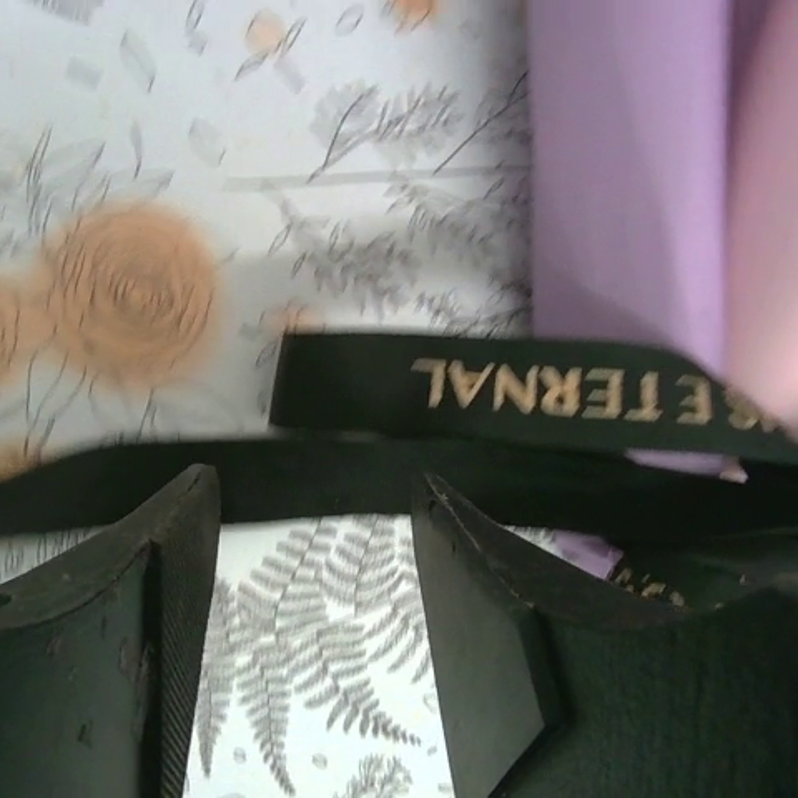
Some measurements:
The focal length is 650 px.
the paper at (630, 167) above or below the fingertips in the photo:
above
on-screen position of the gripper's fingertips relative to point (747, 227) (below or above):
below
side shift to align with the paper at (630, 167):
right: 7.7 cm
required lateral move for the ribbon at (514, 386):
right
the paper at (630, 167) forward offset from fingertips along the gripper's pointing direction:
6.5 cm
